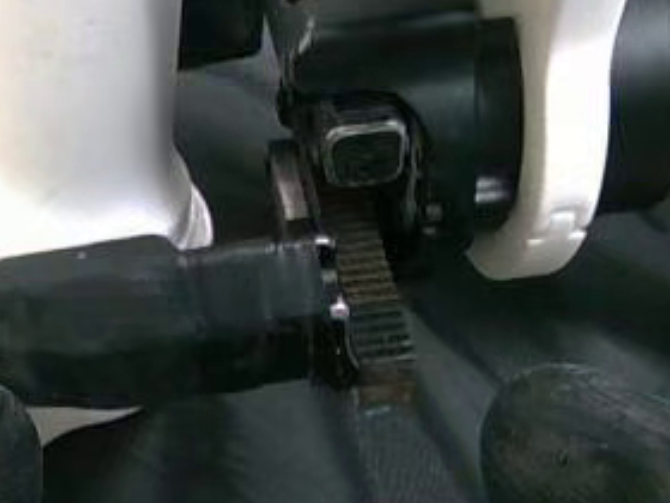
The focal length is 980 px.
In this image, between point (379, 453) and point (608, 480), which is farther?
point (379, 453)

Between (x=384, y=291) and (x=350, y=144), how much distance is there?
22mm

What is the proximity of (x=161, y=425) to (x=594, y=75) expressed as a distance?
0.10 meters

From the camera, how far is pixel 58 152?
0.469 ft

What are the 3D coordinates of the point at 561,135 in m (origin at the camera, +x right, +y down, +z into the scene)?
(0.032, -0.016, 0.148)

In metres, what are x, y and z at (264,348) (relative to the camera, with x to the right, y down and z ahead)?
(-0.010, 0.013, 0.134)

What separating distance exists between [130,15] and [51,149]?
0.02 m

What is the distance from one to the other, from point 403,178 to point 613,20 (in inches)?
1.35

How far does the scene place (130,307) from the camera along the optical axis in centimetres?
13.0

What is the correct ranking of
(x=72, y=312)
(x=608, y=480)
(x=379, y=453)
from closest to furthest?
(x=608, y=480) → (x=72, y=312) → (x=379, y=453)

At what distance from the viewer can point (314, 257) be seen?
14.0cm

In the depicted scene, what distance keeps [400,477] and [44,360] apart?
0.08m

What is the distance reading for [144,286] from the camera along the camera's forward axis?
0.13m

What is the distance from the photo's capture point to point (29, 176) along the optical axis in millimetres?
145

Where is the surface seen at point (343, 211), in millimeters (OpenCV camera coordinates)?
(1, -6, 150)

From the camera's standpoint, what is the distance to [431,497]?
18.1cm

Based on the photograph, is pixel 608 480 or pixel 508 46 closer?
pixel 608 480

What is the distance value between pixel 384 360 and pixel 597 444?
0.166ft

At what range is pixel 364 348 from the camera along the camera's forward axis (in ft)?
0.43

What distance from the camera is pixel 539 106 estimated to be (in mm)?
146

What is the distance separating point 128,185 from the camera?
0.498 feet

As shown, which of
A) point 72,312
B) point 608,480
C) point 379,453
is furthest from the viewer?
point 379,453

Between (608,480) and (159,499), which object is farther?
(159,499)
